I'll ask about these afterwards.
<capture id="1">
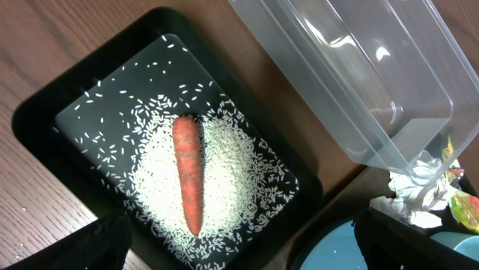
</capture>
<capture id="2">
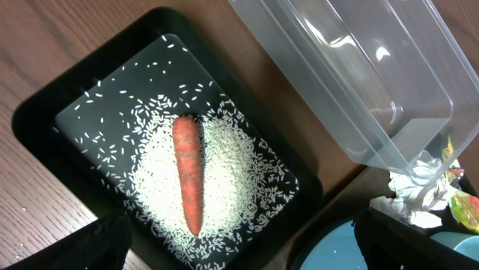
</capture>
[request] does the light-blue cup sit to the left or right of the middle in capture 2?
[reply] right
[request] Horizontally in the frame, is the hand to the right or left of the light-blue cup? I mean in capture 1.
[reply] left
